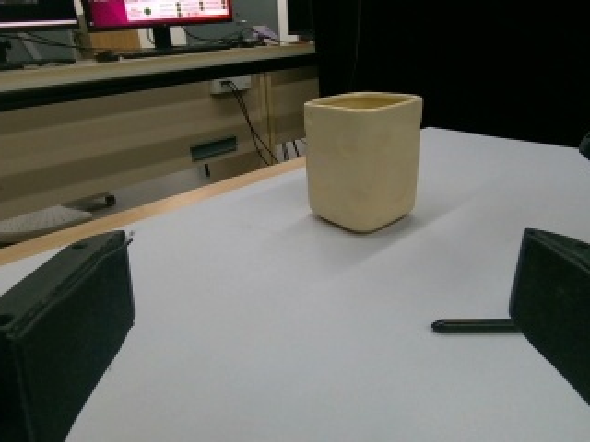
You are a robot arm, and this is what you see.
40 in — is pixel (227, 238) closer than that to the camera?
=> Yes.
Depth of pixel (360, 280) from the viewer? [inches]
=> That's 11.5 in.
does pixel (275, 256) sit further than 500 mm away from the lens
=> No.
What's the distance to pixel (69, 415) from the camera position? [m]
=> Looks like 0.066 m.
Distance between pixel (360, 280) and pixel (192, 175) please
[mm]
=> Just about 2254 mm.
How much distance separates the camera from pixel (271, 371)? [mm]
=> Roughly 217 mm from the viewpoint.
